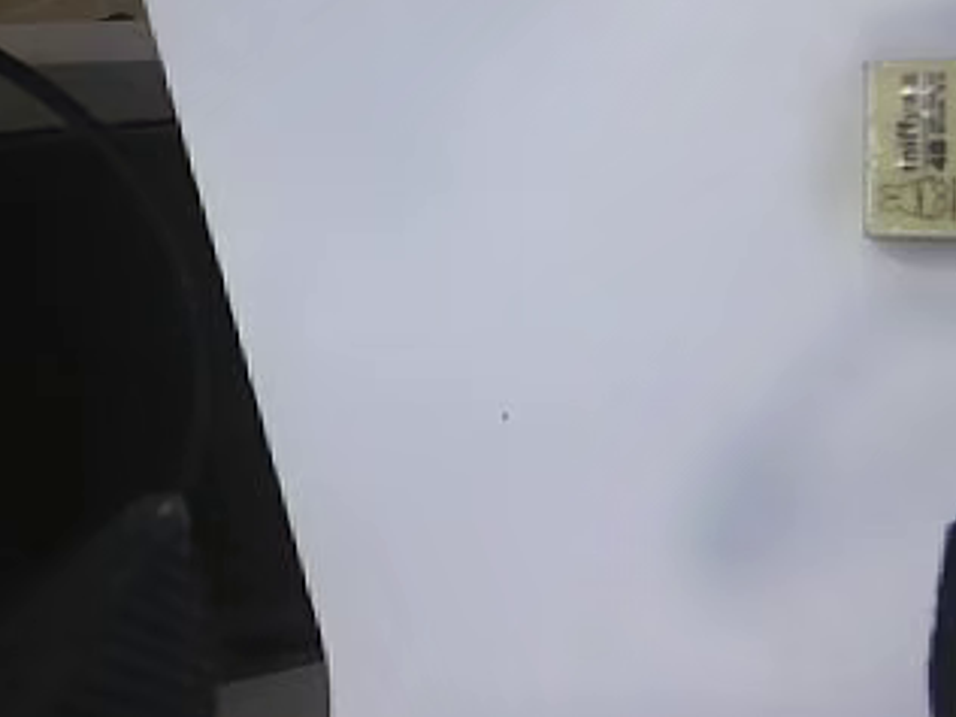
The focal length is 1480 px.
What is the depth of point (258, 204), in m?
0.309
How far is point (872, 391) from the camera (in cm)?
27.3
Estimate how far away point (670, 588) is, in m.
0.279
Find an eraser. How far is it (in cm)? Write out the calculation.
Location: (930, 149)
Opposite edges: (927, 62), (927, 240)
Span in pixels = 240 - 62 = 178 px
Actual span ≈ 3.2 cm
Distance from the camera = focal length · actual span / span in pixels = 1480 · 3.2 / 178 = 26.6 cm
